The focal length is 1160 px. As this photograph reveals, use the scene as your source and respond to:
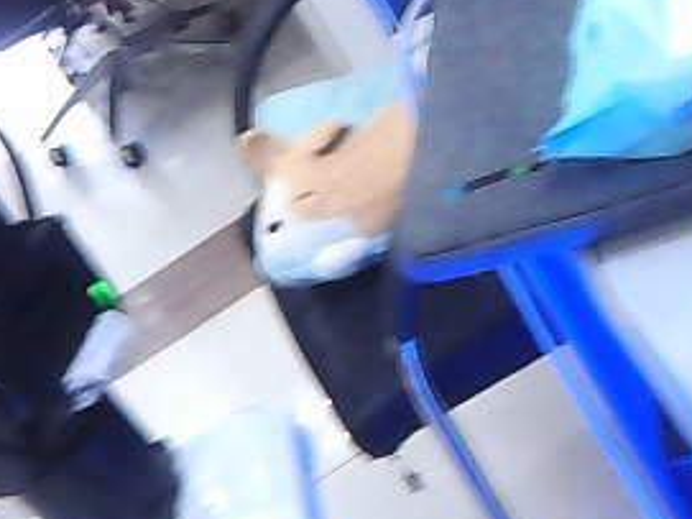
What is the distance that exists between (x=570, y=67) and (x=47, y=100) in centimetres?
267.7

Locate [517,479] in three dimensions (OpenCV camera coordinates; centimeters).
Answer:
(22.7, 29.1, 151.8)

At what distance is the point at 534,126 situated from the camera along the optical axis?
555mm

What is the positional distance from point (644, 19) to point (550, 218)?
3.75 inches

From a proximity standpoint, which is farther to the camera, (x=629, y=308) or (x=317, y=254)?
(x=317, y=254)

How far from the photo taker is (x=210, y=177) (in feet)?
8.644

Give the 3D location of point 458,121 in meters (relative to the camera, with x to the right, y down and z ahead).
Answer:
(0.057, -0.070, 0.591)

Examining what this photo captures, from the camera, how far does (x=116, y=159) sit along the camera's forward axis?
2967 millimetres

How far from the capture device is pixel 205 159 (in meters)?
2.716

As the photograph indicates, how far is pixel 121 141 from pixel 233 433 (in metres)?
2.507

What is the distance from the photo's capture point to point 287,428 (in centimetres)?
54.2

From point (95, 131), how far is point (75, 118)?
8.2 cm

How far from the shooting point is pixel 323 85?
1.403m

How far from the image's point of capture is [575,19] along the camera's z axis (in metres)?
0.609

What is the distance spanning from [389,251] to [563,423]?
0.467 metres

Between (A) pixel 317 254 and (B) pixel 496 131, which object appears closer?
(B) pixel 496 131

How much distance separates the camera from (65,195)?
2.953 metres

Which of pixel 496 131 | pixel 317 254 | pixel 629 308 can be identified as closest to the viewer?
pixel 629 308

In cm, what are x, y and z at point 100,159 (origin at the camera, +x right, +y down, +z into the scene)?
(-62.3, -25.3, 301.5)

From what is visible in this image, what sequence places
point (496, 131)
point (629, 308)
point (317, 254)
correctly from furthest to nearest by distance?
1. point (317, 254)
2. point (496, 131)
3. point (629, 308)

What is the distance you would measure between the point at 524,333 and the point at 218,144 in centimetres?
177.6

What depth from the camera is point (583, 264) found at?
511mm
